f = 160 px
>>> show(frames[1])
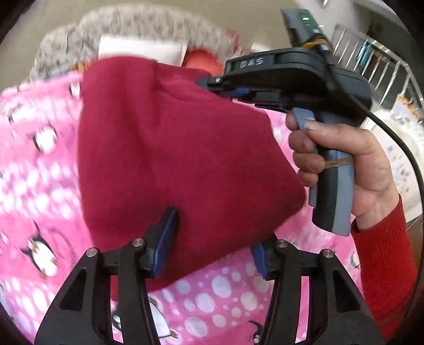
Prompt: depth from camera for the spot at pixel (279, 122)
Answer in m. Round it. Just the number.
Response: 0.48

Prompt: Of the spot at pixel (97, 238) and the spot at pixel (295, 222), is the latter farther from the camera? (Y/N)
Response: Y

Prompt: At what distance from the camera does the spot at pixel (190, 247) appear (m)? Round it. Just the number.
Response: 0.10

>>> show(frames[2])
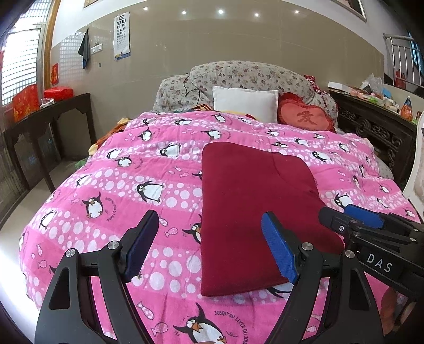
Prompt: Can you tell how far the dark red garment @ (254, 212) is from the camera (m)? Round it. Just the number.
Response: 0.19

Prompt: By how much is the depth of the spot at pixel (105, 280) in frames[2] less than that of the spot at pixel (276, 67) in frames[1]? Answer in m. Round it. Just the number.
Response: 0.04

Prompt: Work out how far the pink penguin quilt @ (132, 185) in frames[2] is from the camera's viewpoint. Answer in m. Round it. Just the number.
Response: 0.29

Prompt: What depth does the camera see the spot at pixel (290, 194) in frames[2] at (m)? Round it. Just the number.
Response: 0.20

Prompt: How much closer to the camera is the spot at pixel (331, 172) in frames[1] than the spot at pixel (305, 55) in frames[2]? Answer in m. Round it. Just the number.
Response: 0.87

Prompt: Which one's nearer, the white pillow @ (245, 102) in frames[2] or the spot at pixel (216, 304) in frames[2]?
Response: spot at pixel (216, 304) in frames[2]

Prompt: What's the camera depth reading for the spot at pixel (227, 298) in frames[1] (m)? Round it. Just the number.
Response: 0.13

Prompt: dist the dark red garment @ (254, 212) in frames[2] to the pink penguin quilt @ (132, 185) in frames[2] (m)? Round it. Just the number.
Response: 0.22

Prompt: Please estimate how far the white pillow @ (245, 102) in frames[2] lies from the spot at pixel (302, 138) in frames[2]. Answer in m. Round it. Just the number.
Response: 0.48

